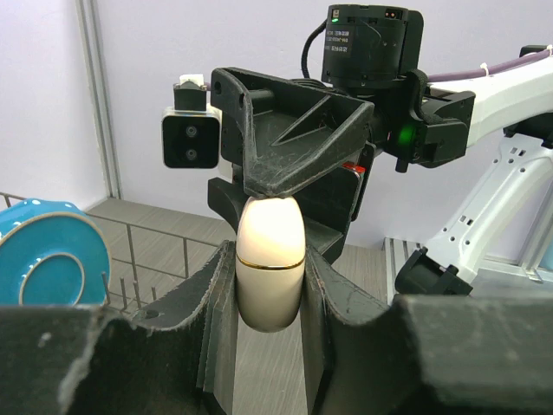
Pixel (129, 33) or pixel (232, 192): which one is farther away from the camera?
A. pixel (232, 192)
B. pixel (129, 33)
B
how far away is pixel (60, 111) from pixel (247, 161)
A. 789 mm
B. 1353 mm
A
Not the pixel distance, the real one: how far is pixel (302, 261) from pixel (232, 192)?
A. 118 mm
B. 74 mm
A
